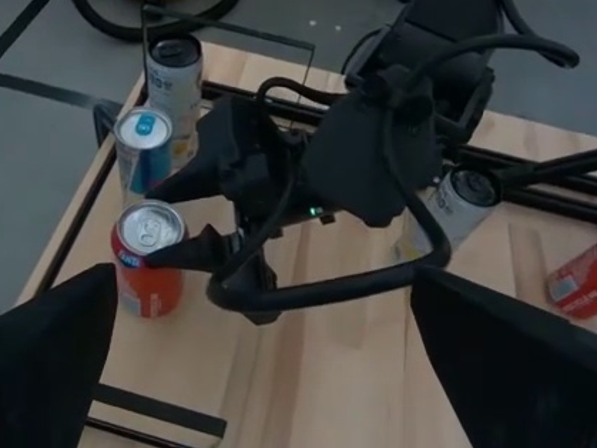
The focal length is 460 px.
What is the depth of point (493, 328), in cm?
8.0
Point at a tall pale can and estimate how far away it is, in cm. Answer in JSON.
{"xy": [173, 77], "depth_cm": 44.9}
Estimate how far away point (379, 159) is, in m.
0.230
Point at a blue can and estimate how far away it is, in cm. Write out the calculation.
Pixel: (144, 143)
Edges: (117, 157), (171, 149)
Size in pixels = sqrt((171 - 117)^2 + (157 - 149)^2) = 55 px
Actual size: about 5.0 cm
Depth = focal length * actual size / size in pixels = 460 * 5.0 / 55 = 41.8 cm
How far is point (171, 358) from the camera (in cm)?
43.9
